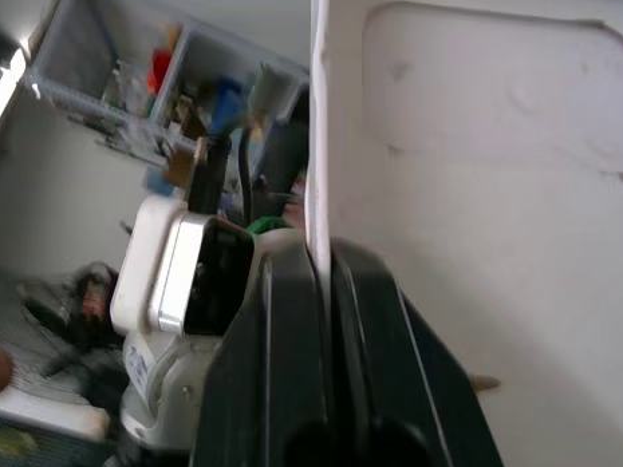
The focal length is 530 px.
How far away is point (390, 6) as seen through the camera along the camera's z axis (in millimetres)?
163

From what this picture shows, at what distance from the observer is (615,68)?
170 millimetres

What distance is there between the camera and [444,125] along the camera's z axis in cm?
15.1

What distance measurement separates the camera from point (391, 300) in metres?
0.073

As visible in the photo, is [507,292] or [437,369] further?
[507,292]

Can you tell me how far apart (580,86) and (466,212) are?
0.061m

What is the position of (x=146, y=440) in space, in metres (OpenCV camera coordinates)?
(-0.086, 0.108, 0.268)

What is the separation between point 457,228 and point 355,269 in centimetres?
7.0

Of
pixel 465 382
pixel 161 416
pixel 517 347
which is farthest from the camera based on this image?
pixel 161 416

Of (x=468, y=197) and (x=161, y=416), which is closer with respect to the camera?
(x=468, y=197)

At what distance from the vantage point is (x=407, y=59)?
157mm

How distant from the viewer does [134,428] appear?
0.883 feet

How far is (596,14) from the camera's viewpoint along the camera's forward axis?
17.3 centimetres

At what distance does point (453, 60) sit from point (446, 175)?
3.8cm

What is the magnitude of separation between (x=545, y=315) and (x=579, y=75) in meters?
0.080

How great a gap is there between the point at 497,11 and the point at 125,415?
0.249m

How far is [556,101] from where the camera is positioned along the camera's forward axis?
0.533ft

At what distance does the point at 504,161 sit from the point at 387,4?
0.193 feet

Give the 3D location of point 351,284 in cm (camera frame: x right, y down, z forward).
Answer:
(0.6, 0.7, 7.5)

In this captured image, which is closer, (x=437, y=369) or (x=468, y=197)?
(x=437, y=369)

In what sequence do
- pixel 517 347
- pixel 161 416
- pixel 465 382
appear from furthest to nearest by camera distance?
pixel 161 416 > pixel 517 347 > pixel 465 382

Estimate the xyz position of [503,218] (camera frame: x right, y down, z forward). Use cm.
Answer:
(5.1, -0.4, 14.4)

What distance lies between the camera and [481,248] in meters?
0.139
